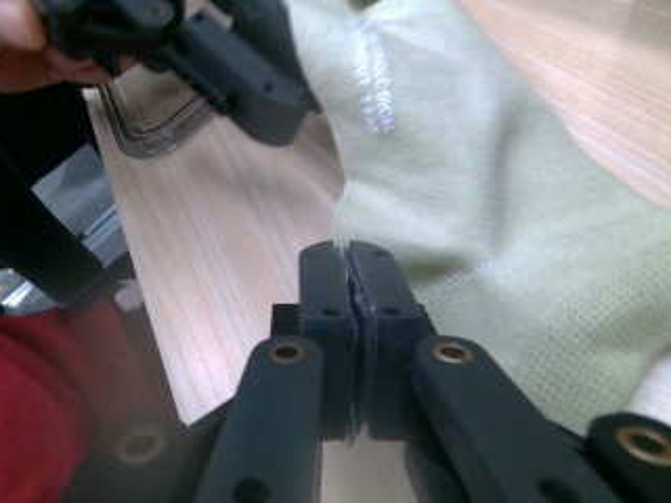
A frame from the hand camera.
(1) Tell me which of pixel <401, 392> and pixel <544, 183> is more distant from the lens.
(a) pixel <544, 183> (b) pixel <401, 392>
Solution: a
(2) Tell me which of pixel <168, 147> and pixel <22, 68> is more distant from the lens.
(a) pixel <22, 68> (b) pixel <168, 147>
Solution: b
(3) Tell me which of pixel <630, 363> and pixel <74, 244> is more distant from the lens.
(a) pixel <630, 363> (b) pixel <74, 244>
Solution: b
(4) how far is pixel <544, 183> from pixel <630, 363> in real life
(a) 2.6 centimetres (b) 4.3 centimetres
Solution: b
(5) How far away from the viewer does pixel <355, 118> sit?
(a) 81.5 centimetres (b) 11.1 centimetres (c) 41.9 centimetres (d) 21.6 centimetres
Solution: b
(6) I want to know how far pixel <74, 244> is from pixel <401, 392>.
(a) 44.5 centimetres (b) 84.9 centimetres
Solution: a
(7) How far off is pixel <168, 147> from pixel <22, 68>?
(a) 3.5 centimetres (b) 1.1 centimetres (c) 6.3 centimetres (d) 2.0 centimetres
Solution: c
